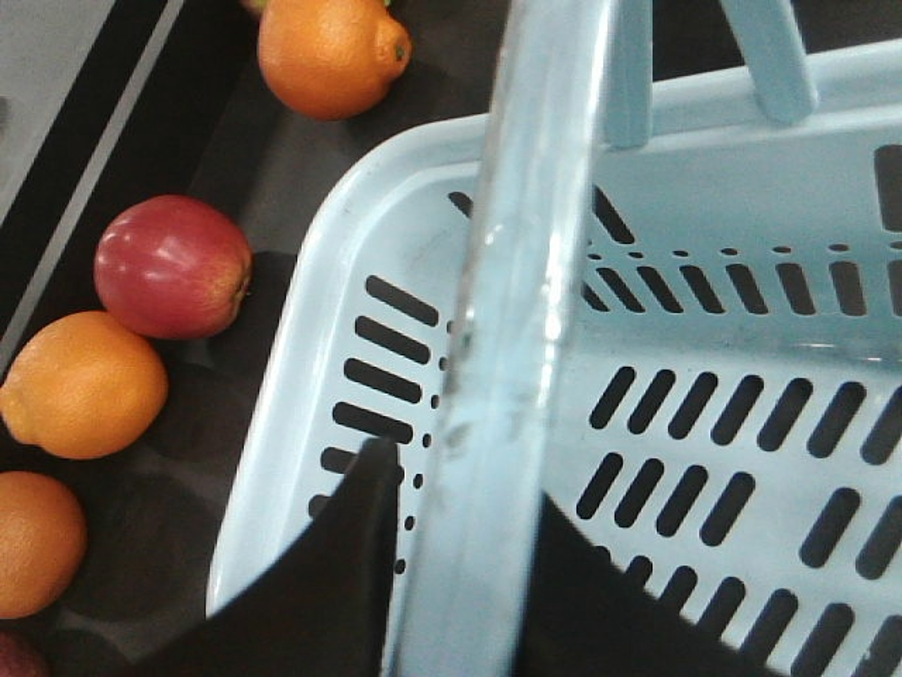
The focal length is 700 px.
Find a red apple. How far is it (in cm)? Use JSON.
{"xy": [174, 257], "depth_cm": 41.6}
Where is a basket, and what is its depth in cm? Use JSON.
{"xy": [725, 429], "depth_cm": 29.4}
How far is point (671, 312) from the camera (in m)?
0.30
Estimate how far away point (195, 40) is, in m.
0.54
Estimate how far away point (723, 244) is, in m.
0.24
